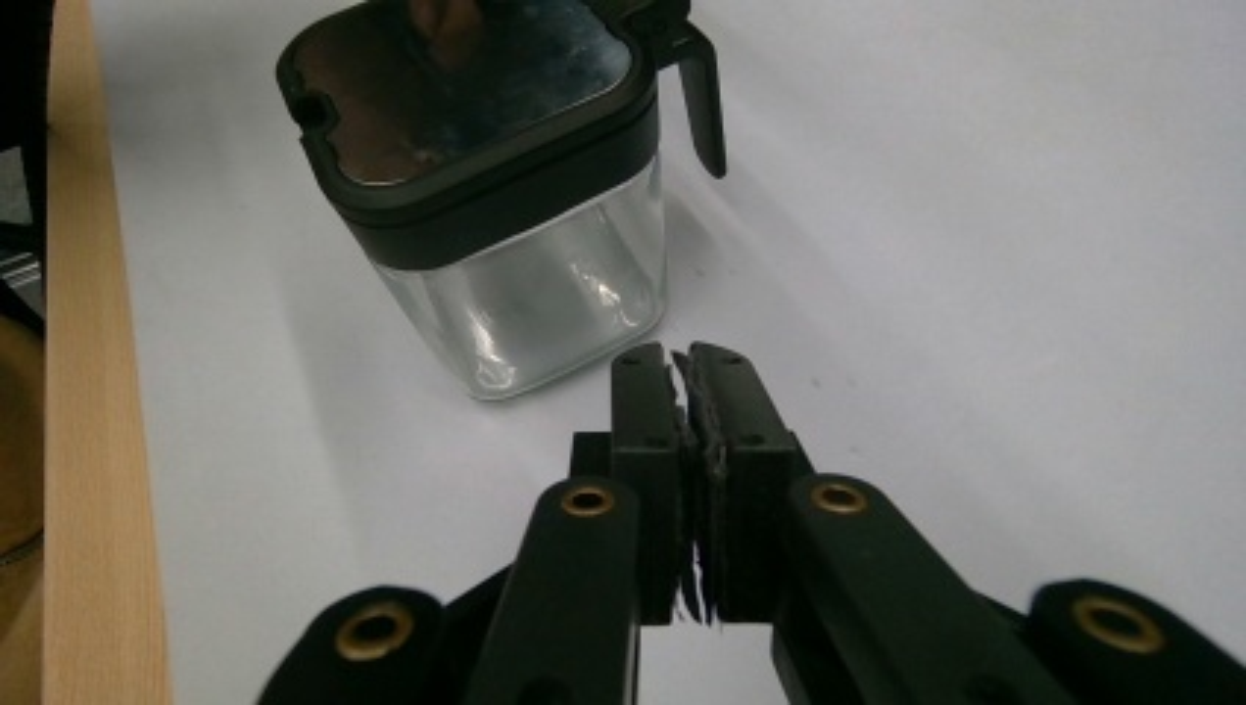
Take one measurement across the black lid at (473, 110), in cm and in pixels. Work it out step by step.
True span ~ 9.3 cm
Edges: (312, 163), (701, 37)
Apparent span = sqrt((701 - 312)**2 + (163 - 37)**2) = 409 px
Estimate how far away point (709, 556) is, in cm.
7.6
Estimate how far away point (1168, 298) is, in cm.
19.0
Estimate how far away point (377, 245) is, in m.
0.129
